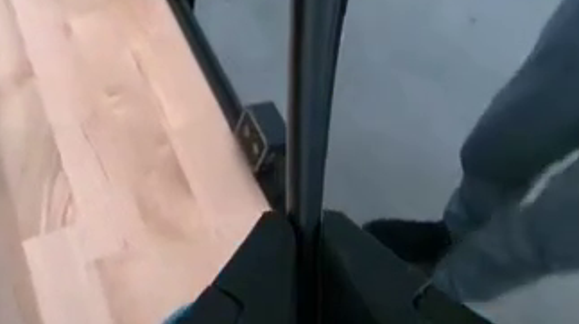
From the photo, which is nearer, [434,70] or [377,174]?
[377,174]

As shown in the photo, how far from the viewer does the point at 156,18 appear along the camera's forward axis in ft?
1.928

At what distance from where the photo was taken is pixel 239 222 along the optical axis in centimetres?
48.4

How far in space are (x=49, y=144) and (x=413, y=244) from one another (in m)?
1.076

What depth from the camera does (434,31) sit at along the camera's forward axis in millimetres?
1978

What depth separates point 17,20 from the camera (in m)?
0.548

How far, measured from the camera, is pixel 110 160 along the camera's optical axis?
0.488m

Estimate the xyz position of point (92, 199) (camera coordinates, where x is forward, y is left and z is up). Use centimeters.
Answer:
(46.6, 16.2, -3.1)

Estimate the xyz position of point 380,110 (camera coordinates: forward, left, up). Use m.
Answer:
(1.727, -0.265, 0.154)

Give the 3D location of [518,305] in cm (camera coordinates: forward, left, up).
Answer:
(146.1, -55.6, -34.9)

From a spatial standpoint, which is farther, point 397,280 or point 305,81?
point 305,81

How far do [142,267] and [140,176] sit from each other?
3.24 inches

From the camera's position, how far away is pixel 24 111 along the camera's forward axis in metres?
0.495

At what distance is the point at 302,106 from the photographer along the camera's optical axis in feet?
0.348

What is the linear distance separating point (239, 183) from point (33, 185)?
0.560ft

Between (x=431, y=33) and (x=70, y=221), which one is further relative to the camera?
(x=431, y=33)

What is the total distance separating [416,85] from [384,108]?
164 millimetres

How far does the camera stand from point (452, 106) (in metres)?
1.797

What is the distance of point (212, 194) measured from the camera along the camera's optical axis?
0.493 meters

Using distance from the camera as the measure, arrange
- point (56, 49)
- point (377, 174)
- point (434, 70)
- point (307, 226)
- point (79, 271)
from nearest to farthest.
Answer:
point (307, 226), point (79, 271), point (56, 49), point (377, 174), point (434, 70)

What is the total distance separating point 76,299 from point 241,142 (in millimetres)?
189

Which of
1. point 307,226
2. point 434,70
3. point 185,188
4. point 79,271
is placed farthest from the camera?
point 434,70

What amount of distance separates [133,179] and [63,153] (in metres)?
0.065
